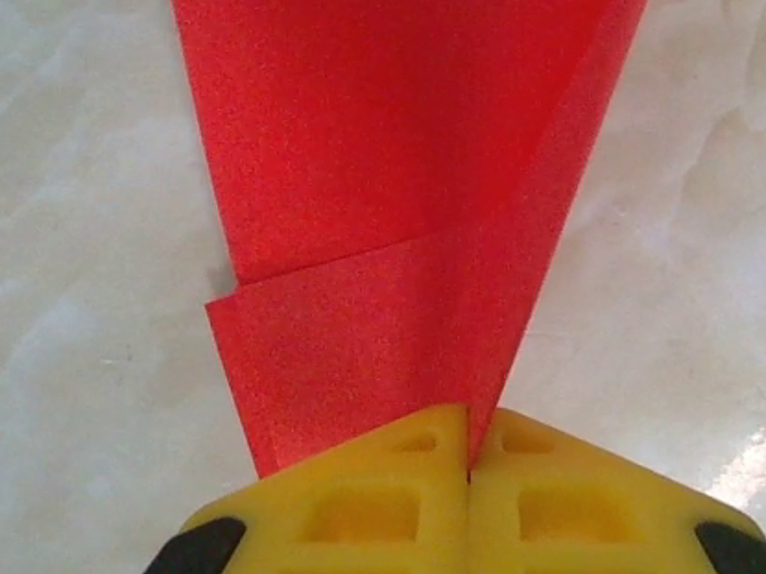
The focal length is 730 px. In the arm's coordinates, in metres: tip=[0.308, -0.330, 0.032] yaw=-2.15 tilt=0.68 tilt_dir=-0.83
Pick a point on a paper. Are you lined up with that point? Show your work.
Paper: at (421, 63)
Where the gripper would land if lowered vertically: (447, 427)
Gap right in the image: about -0.006 m
Gap up in the image: about 0.056 m
Image right, in the arm's axes = (cos(yaw), sin(yaw)) = (cos(-2.15), sin(-2.15)) = (-0.547, -0.837)
Image up, in the arm's axes = (-sin(yaw), cos(yaw)) = (0.837, -0.547)
Move = gap right * image right + gap up * image up = -0.006 * (-0.547, -0.837) + 0.056 * (0.837, -0.547) = (0.050, -0.026) m
Goal = tip + move = (0.308, -0.330) + (0.050, -0.026) = (0.358, -0.356) m
Distance to move = sqrt(0.050^2 + (-0.026)^2) = 0.056 m
Lined up (within 0.02 m)? 0.056 >= 0.02, so no
